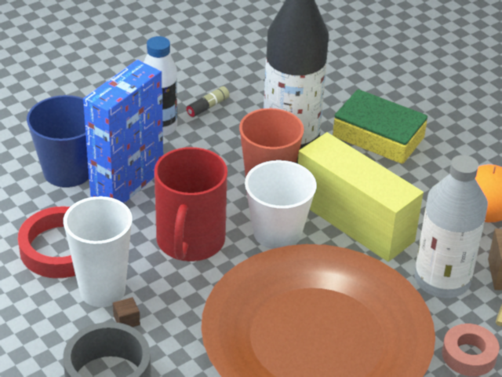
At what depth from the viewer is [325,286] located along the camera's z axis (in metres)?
1.452

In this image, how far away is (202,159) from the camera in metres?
1.479

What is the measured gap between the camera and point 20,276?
1.455 m

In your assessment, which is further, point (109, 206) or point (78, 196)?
point (78, 196)

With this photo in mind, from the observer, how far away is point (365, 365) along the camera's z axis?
1365 mm

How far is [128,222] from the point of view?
1.378m

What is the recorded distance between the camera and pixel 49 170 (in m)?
1.555

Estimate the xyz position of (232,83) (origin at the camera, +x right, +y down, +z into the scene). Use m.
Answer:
(-0.026, -0.148, 1.748)

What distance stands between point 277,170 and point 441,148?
271 millimetres

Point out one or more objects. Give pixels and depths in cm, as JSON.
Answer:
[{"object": "plate", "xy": [316, 317], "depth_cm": 141.5}, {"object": "bottle", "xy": [452, 231], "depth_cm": 138.0}]

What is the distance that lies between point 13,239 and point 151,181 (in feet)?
0.641

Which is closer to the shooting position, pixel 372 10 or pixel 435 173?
pixel 435 173

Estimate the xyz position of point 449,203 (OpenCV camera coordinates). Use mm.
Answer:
(220, 16, 1367)

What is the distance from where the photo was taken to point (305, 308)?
56.14 inches

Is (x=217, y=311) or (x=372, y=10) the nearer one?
(x=217, y=311)

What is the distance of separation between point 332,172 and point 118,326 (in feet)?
1.087

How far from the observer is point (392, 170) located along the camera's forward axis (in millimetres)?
1618

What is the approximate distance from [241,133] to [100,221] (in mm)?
218
